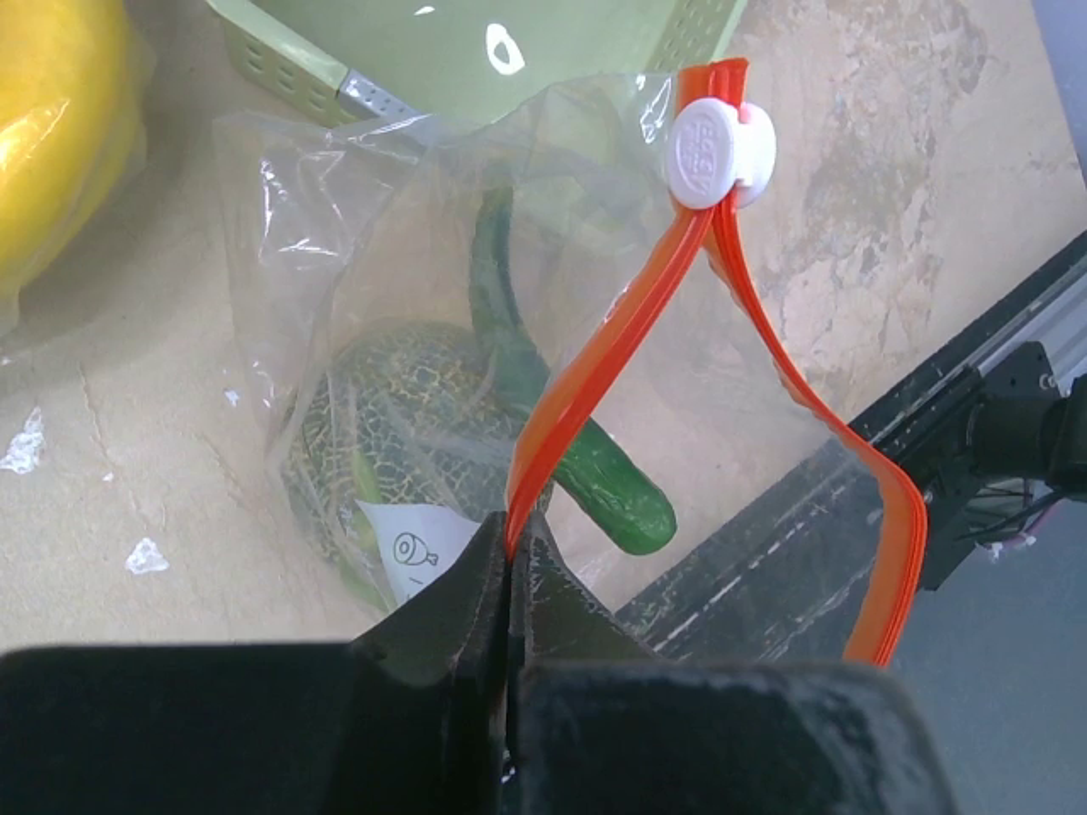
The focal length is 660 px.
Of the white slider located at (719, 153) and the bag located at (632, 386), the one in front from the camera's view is the white slider.
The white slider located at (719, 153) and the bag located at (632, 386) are 315 mm apart.
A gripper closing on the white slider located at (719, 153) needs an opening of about 17 mm.
